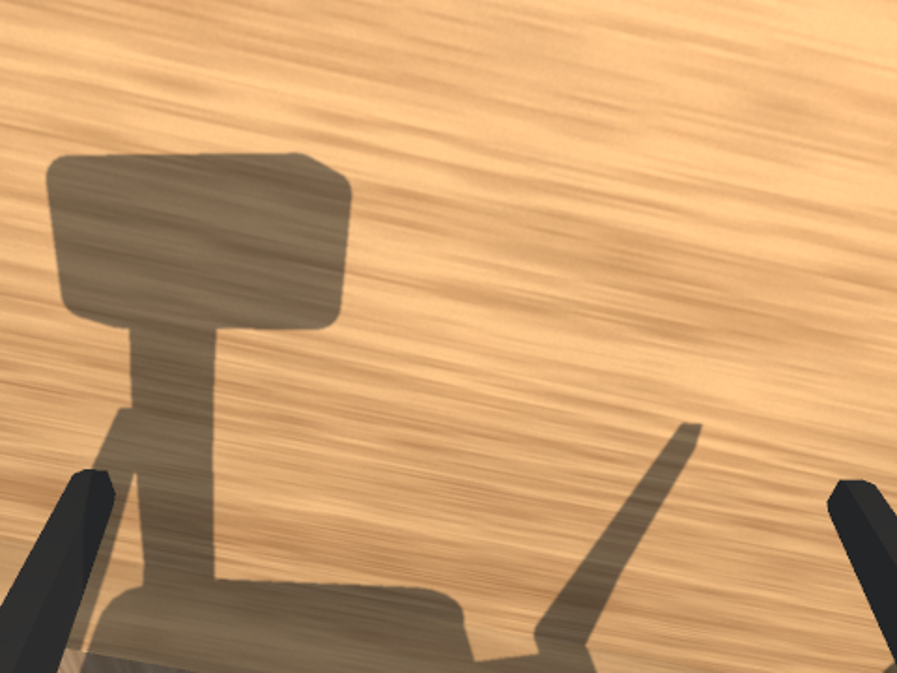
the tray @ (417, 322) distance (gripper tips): 0.043m
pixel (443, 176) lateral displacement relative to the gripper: left: 0.004m
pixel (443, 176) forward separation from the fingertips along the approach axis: 0.044m
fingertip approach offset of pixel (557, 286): 0.041m
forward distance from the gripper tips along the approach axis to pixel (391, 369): 0.042m
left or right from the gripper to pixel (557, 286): right
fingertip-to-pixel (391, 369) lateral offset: left: 0.014m
